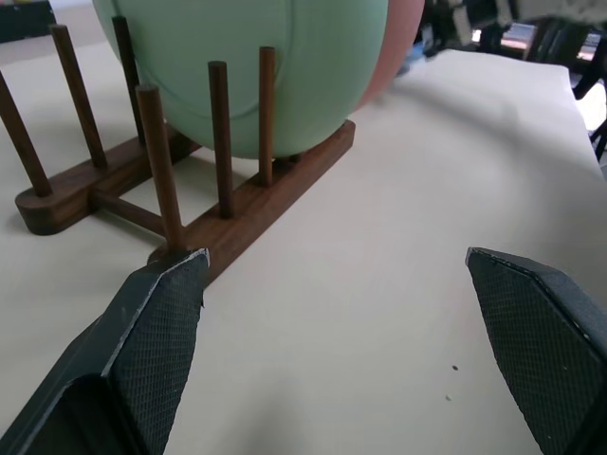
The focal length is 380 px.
From the viewpoint of this photo, the spot at (171, 199) is 13.9 cm away.
Along the camera's viewing axis, the spot at (135, 74) is 20.6 cm out.
Taking depth into account, the spot at (466, 15) and the spot at (554, 350) are 35.2 cm apart.
The distance between the lens and the spot at (554, 350) is 6.6 cm.
For the spot at (306, 55) versus the spot at (466, 15), the deeper object is the spot at (466, 15).
Looking at the spot at (263, 201) and the spot at (560, 141), what sits nearer the lens is the spot at (263, 201).
